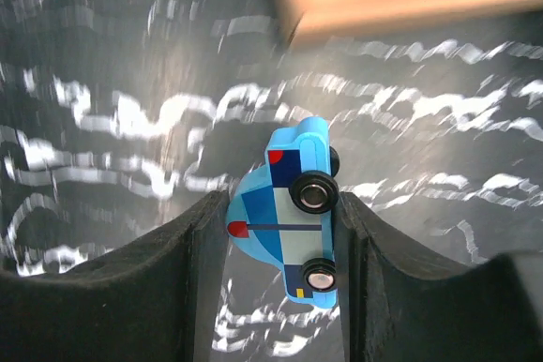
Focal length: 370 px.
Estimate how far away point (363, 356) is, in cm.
9.1
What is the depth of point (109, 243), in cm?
24.4
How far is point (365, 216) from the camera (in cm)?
11.4
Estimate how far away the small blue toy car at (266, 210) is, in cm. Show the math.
Actual size: about 3.8 cm
Opposite edges: (228, 210), (330, 212)
Apparent size = sqrt((330 - 228)^2 + (212 - 210)^2) = 102 px
Distance = focal length * actual size / apparent size = 370 * 3.8 / 102 = 13.8 cm
